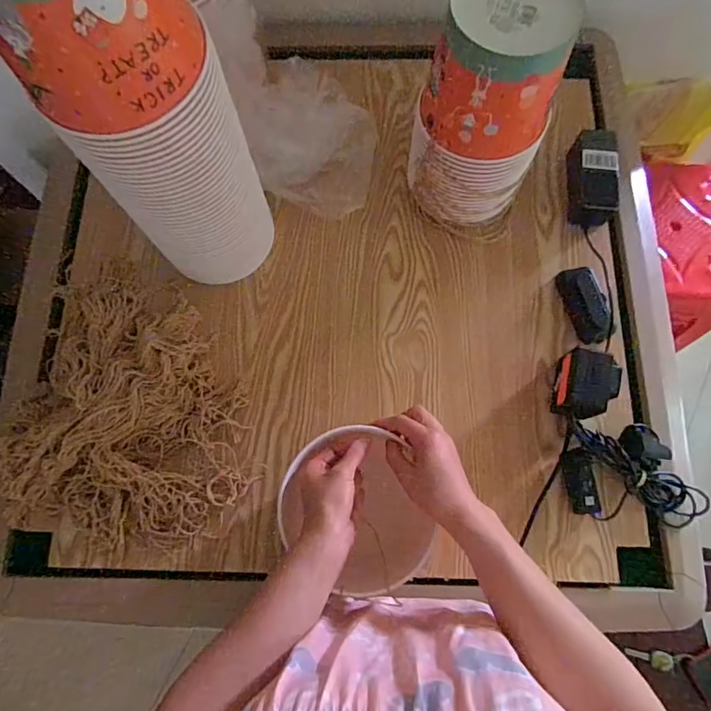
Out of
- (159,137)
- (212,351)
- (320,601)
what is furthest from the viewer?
(212,351)

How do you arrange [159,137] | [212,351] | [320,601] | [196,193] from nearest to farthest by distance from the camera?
[320,601] → [159,137] → [196,193] → [212,351]

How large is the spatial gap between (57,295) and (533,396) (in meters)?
0.68

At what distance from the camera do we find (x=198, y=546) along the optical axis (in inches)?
22.86

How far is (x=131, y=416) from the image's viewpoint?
0.57 meters

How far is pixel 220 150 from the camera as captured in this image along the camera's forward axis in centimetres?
52.2

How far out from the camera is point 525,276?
670 mm

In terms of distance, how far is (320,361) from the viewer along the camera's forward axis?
640 mm

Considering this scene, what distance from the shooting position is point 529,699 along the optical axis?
0.29 m

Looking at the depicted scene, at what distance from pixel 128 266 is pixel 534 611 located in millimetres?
645

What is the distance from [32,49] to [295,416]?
44.4 centimetres

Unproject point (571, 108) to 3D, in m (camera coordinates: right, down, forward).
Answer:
(0.344, -0.392, 0.748)

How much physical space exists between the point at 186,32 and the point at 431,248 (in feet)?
1.34

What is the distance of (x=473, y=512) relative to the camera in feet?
1.42

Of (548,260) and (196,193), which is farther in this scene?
(548,260)

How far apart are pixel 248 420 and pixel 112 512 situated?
19.4cm

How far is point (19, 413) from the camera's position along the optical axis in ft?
1.98

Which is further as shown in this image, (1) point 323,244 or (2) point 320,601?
(1) point 323,244

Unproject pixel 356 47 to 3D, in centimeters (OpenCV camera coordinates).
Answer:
(0.1, -45.9, 69.8)

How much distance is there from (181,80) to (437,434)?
38.0 centimetres

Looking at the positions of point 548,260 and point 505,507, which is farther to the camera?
point 548,260

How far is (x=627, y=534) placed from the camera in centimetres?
57.1

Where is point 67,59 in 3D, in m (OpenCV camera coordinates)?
(-0.197, -0.202, 0.318)
